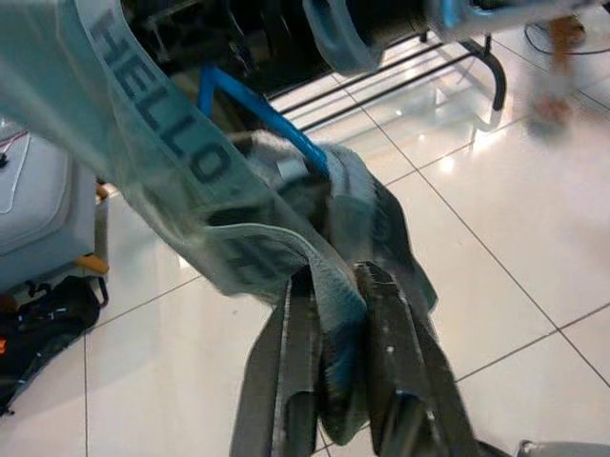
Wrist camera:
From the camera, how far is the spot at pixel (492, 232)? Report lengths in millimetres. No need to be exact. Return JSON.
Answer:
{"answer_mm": 934}
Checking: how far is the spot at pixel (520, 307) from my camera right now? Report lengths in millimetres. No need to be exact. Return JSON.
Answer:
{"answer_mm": 833}
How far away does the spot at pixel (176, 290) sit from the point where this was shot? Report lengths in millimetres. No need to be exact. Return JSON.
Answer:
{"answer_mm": 1065}
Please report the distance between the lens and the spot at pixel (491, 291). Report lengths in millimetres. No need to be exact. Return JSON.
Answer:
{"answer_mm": 862}
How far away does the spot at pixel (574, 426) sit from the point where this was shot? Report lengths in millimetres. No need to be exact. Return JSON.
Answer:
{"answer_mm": 701}
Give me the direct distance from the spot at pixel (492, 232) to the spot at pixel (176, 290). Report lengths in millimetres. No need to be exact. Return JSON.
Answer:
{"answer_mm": 833}
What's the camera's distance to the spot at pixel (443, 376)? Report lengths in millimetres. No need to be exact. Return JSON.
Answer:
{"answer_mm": 66}
